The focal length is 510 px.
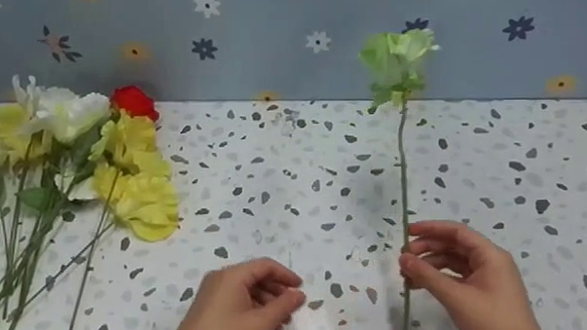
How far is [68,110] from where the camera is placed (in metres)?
0.66

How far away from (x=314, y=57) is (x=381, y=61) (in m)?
0.26

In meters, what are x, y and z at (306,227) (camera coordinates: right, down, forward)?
(0.015, 0.080, 0.667)

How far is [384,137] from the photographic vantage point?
76.5cm

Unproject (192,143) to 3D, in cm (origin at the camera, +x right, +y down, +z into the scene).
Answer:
(-15.2, -3.2, 75.6)

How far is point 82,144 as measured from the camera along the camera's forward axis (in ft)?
2.22

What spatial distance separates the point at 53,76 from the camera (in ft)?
2.52

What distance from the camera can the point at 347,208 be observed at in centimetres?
68.7

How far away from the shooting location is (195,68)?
768 mm

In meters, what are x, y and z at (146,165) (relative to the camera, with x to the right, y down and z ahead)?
(-0.198, 0.001, 0.673)

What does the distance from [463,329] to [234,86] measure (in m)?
0.49

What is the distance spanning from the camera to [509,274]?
47.0cm

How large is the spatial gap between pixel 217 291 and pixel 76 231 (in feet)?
1.00

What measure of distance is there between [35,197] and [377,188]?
1.522 feet

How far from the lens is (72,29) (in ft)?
2.35

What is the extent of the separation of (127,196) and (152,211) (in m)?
0.04

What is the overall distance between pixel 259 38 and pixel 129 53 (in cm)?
19.7

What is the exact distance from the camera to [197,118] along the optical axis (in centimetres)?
79.1
